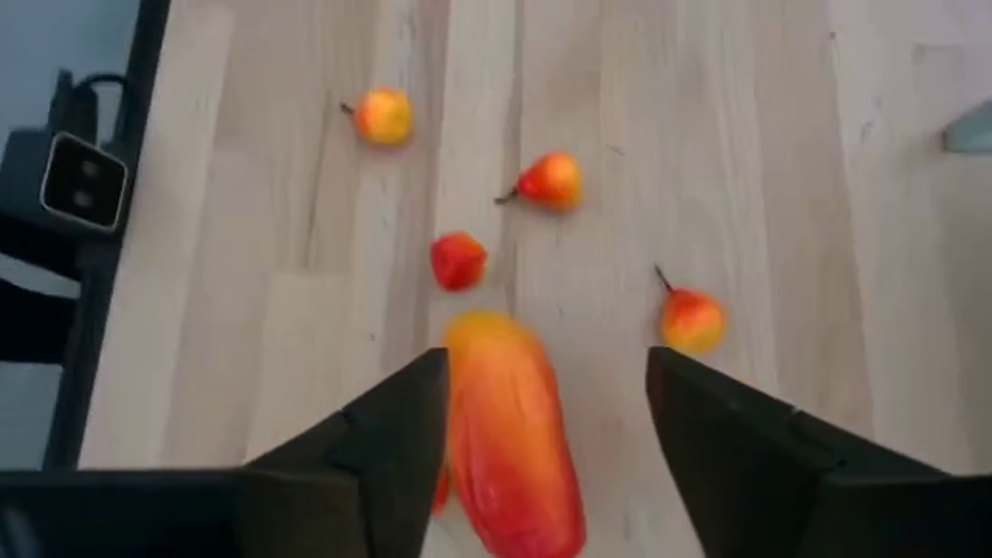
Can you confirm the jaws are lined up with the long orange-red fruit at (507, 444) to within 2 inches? No
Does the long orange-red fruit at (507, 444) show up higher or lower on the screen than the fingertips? Lower
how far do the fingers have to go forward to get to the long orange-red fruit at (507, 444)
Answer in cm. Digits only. 7.9
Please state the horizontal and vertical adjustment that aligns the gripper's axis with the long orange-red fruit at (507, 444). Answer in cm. left: 0.7, down: 8.2
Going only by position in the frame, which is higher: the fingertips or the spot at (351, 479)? The fingertips
